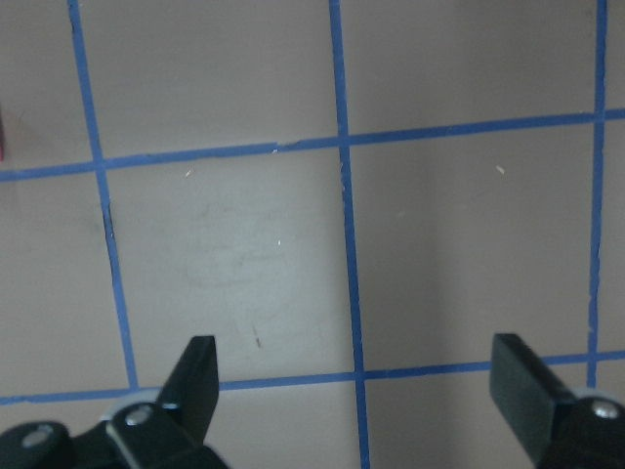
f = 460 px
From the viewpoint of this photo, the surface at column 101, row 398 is 19 inches away.
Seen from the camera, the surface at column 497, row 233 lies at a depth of 18 inches.
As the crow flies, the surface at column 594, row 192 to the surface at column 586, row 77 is 4 inches.
